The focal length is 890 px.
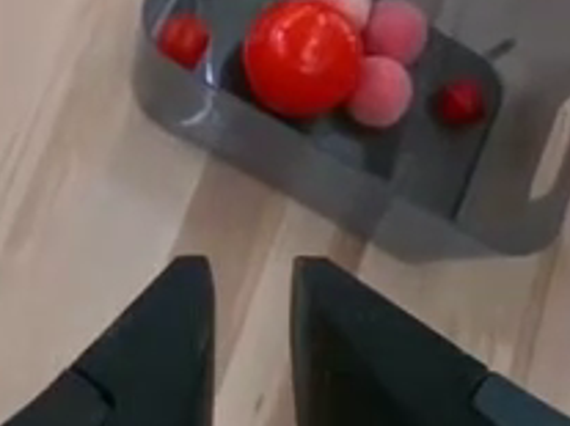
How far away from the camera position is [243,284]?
0.418 meters

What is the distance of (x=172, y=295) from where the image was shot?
93mm

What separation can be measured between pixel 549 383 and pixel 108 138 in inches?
9.69

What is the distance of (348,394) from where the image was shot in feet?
0.279

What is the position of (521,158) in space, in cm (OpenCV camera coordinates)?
(11.4, -2.8, 44.9)

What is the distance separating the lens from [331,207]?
421 mm

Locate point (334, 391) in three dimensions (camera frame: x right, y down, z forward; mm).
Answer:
(4, 17, 89)

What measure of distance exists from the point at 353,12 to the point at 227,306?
15.3cm

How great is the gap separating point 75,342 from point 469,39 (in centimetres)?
25.5

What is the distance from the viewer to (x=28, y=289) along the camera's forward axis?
385 mm

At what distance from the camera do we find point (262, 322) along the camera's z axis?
1.371 feet

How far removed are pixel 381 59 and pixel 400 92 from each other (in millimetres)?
18

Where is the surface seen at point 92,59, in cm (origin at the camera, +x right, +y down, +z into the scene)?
(-9.2, -7.4, 41.6)

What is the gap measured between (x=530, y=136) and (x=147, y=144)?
18.8 centimetres

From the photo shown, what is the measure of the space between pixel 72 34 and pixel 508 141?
0.741ft

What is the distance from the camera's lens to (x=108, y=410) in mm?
67

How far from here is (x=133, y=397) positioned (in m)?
0.070

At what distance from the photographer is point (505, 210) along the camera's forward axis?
43.4cm
